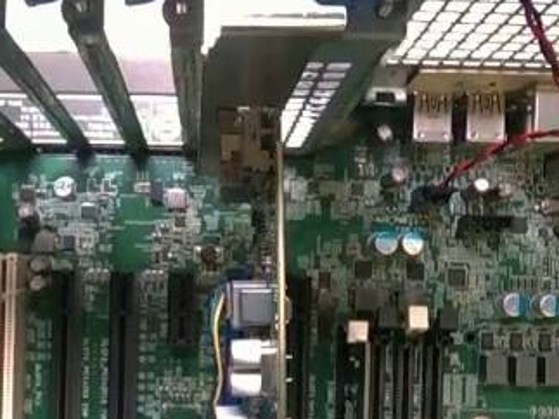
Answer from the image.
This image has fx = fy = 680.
How far into the scene is the big green motherboard seen at (160, 244), counting from the camera in centimeters?
Around 24.3cm.

How far into the scene is pixel (9, 194), counting from the camera in centimeters?
Around 23.9cm.

How far into the scene is pixel (393, 154), counting from the camera in centimeters?
Around 25.5cm.

How far into the scene is pixel (319, 163), counting from the camera in centimeters?
Around 25.3cm.

How far into the scene is pixel (411, 30), counting from the camera in centimeters?
Around 19.5cm.

How far into the scene is pixel (236, 239), counting from the camera in centimeters?
Around 24.6cm.

Let me check the distance from the big green motherboard seen at (160, 244) to pixel (452, 198). (Unit: centimeters)
They're about 10.6cm apart.

what is distance of pixel (452, 198) to the camera
(Unit: centimeters)
Somewhere near 25.5cm.

